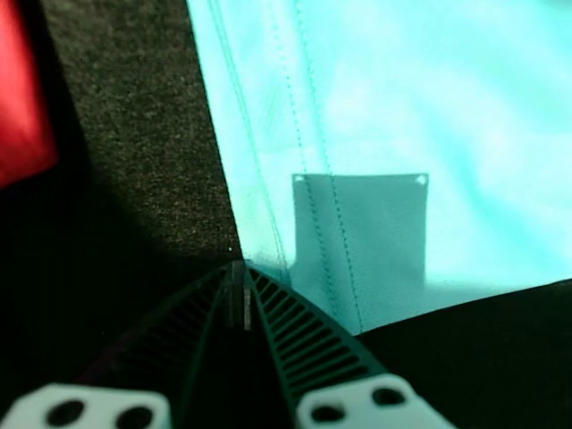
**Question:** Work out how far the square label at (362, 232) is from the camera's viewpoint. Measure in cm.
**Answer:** 13.7 cm

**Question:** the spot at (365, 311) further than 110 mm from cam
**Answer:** Yes

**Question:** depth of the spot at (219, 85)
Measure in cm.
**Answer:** 12.8 cm

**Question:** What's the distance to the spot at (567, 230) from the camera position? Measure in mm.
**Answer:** 136 mm

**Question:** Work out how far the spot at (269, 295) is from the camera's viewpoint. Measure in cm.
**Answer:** 11.4 cm

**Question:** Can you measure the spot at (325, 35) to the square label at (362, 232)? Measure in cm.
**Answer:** 6.3 cm

